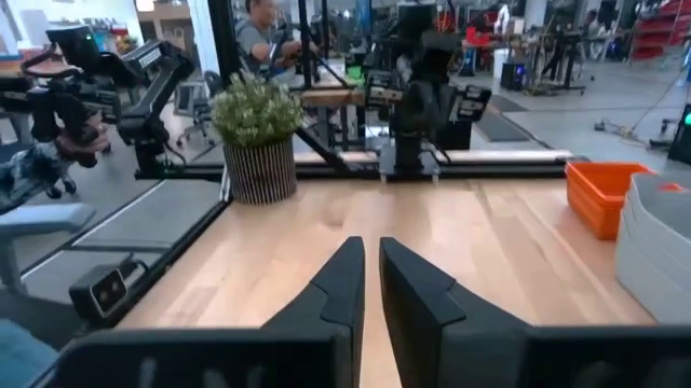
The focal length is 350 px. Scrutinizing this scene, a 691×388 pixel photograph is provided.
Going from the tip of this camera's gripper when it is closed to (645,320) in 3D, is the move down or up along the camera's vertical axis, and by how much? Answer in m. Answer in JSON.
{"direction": "down", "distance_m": 0.112}

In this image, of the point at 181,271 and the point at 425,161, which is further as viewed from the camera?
the point at 425,161

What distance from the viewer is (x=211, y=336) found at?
0.035m

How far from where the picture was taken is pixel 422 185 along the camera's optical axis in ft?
2.367

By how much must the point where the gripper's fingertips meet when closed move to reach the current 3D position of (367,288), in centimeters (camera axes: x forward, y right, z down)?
(31.9, 1.7, 9.6)

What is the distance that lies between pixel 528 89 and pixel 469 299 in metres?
5.882

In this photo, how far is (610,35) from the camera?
477.0cm

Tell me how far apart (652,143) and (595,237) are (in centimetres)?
387.5

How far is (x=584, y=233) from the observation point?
20.60 inches

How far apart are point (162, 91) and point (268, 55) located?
1.656m

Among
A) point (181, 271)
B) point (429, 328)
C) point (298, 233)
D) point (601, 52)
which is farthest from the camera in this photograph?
point (601, 52)

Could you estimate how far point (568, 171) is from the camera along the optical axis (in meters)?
0.586

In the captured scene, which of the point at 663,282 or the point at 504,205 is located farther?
the point at 504,205

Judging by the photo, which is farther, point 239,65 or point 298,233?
point 239,65

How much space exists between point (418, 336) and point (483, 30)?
18.183 ft

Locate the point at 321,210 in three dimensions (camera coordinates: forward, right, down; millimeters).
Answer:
(633, -43, 29)

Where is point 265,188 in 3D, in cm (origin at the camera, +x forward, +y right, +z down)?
(65.4, -14.8, -1.3)

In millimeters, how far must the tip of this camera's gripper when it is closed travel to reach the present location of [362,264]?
24

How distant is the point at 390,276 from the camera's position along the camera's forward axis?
9.3 cm

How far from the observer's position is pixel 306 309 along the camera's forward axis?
6.3cm

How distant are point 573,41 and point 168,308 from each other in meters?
5.963

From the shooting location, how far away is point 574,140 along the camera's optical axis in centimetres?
348.9

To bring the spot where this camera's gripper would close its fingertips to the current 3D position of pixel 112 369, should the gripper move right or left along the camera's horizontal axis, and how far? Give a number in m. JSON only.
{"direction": "left", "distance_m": 0.034}

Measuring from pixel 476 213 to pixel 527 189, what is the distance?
0.166m

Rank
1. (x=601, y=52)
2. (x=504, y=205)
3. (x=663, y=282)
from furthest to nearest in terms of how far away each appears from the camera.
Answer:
(x=601, y=52) → (x=504, y=205) → (x=663, y=282)

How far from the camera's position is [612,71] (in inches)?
201.55

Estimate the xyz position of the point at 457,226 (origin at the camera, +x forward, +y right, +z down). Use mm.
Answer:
(559, 179, 51)
